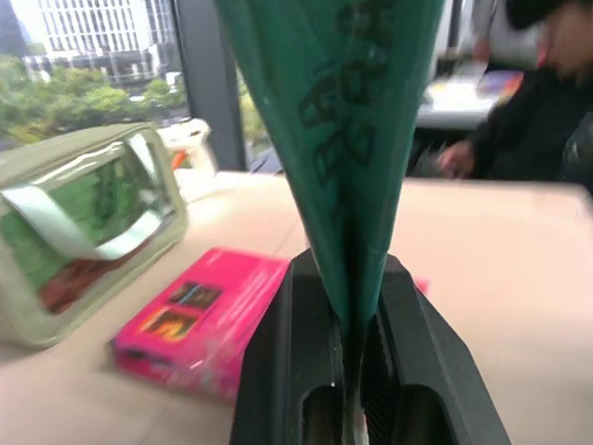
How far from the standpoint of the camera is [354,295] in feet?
0.215

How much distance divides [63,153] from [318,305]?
38.9 centimetres

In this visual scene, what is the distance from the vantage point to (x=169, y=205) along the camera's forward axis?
490 millimetres

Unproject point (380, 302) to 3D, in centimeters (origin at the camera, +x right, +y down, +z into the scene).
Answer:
(1.4, 1.4, 6.9)

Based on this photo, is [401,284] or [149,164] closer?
[401,284]

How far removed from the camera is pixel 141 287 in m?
0.433

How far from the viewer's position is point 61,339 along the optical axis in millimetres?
366

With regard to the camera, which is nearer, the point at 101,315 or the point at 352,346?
the point at 352,346

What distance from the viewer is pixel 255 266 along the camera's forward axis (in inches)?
15.62

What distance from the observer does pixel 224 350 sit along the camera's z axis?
1.000ft

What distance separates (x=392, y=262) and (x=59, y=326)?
1.259ft

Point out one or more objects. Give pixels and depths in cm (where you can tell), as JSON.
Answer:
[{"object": "book", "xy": [342, 113]}, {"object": "person", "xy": [557, 103], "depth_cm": 82.7}]

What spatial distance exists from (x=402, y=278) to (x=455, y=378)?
19mm

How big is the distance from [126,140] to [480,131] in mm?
809

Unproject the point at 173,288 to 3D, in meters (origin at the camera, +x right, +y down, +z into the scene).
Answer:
(-0.118, 0.063, 0.385)

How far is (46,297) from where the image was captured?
1.167 feet

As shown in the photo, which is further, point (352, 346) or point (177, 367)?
point (177, 367)

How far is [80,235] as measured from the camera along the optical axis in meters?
0.358
